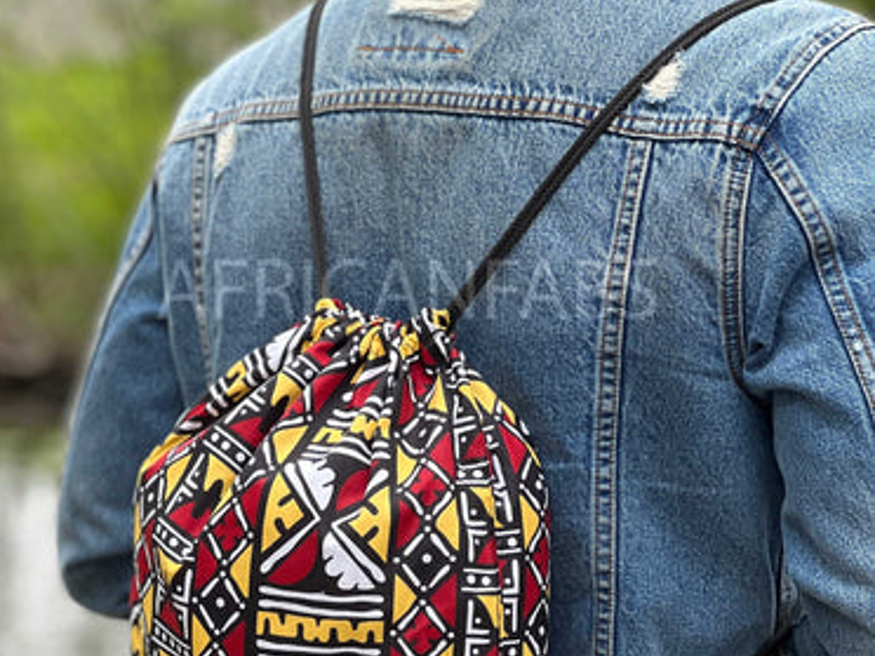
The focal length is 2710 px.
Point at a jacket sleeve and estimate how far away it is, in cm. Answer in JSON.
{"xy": [116, 426], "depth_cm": 149.4}
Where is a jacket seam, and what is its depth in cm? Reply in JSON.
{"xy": [603, 560], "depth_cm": 127.8}
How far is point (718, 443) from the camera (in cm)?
125.0
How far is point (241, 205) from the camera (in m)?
1.38
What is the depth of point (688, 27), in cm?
124.6
